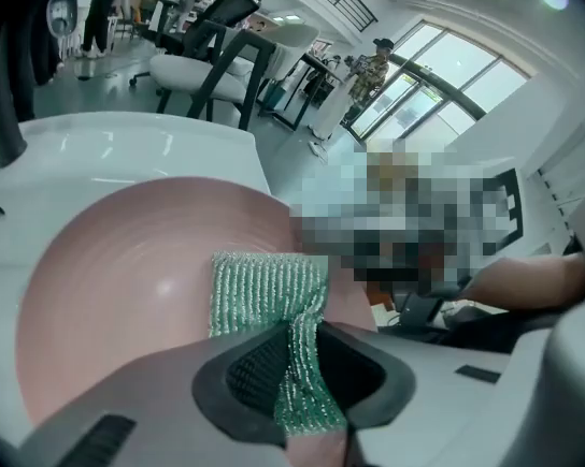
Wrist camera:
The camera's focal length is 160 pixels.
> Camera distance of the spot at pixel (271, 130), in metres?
approximately 1.469 metres
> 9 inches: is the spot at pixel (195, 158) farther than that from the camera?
no
